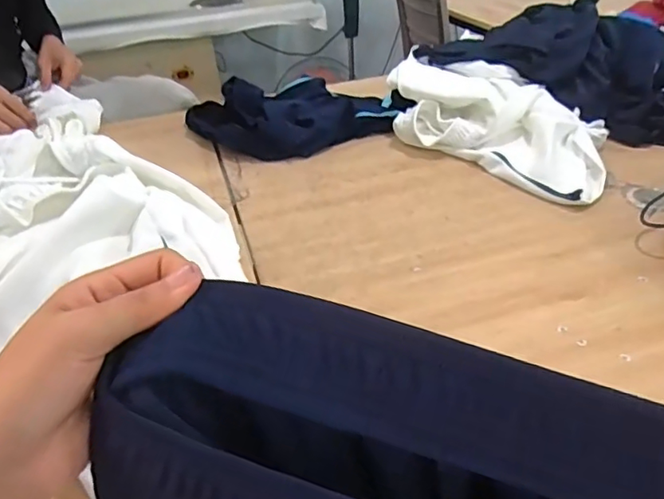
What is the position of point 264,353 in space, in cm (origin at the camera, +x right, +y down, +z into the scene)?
(-2.7, 4.2, 22.5)

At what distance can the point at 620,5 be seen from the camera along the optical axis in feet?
5.370

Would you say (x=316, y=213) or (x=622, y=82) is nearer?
(x=316, y=213)

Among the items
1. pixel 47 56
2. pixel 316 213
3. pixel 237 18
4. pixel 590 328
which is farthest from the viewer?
pixel 237 18

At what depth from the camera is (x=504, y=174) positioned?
89.9 cm

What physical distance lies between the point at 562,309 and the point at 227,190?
54.8 cm

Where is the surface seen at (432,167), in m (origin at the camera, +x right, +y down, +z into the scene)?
(0.173, -0.141, 0.965)

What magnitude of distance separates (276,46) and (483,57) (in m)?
1.896

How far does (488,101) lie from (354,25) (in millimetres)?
1569

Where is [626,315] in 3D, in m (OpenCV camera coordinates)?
(0.341, 0.076, 0.648)

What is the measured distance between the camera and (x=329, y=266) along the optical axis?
2.493ft

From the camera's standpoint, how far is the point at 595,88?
3.322 feet

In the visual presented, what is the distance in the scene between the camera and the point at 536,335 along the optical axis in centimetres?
62.7

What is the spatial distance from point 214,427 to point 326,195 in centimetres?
69.8

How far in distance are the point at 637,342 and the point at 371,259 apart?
33.3 centimetres

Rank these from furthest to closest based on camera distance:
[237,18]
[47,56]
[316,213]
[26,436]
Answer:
[237,18], [47,56], [316,213], [26,436]

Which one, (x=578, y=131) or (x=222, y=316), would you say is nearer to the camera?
(x=222, y=316)

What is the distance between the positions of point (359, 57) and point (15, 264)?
216.6 cm

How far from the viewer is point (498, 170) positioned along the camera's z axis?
907 millimetres

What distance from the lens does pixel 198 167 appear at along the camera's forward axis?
1.004 meters

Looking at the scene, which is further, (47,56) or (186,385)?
(47,56)

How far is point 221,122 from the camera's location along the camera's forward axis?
107.6cm

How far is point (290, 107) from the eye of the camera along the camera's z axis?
3.593ft
